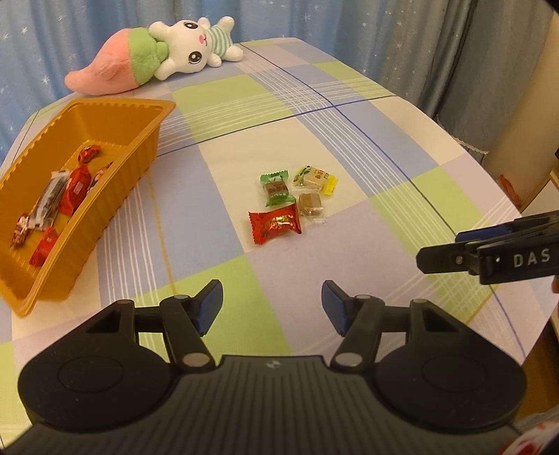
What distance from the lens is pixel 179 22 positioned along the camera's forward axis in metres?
0.377

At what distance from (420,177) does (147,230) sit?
1.067 ft

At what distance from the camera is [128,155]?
21.0 centimetres

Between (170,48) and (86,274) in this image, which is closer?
(86,274)

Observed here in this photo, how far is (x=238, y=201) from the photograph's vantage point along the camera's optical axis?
26.5 centimetres

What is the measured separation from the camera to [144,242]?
234 mm

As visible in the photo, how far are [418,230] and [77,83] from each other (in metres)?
0.652

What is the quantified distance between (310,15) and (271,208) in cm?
80.5

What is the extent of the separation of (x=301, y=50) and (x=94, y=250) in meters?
0.600

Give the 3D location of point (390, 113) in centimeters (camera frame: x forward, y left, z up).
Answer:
(37.8, -19.5, 18.1)

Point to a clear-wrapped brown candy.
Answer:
(310, 205)

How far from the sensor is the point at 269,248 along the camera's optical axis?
23.5cm

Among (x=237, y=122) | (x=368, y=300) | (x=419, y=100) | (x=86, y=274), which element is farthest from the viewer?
(x=419, y=100)

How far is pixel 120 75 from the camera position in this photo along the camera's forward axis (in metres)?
0.356

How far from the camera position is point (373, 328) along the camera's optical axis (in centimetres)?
7.4

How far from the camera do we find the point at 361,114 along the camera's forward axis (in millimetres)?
367

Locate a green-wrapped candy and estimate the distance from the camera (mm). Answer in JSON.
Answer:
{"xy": [275, 188], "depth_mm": 259}

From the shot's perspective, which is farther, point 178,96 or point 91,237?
point 178,96

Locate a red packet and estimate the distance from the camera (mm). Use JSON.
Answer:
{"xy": [274, 223], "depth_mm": 232}

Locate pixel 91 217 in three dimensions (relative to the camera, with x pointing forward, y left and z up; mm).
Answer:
(200, 168, 4)

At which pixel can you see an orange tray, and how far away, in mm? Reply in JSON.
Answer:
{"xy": [115, 195], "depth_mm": 233}
